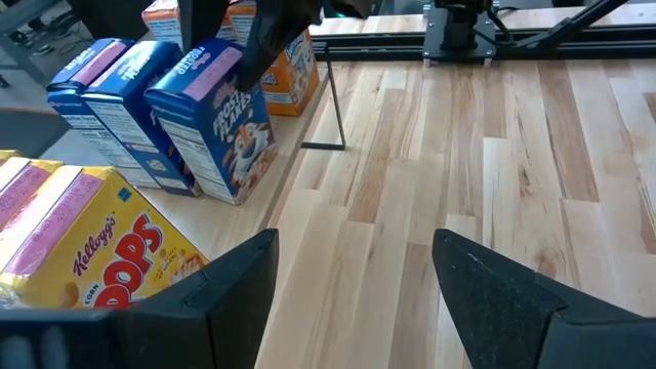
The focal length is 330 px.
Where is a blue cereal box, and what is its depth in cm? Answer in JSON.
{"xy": [212, 117], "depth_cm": 24.0}
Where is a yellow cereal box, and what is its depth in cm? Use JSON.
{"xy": [104, 254], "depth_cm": 17.5}
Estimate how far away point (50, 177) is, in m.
0.175
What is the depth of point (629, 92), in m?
0.502
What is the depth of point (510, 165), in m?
0.458
